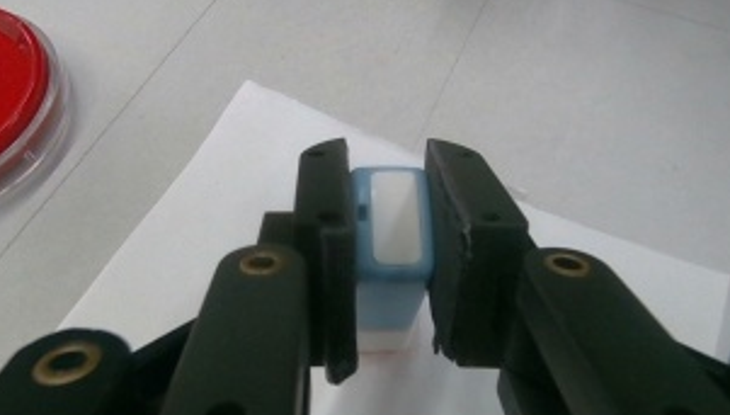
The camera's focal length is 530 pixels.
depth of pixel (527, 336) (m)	0.080
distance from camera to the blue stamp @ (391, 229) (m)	0.102
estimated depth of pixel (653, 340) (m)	0.064
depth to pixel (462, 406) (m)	0.123
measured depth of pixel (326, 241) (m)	0.084
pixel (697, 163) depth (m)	0.162
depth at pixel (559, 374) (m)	0.067
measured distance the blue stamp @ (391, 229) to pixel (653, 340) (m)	0.050
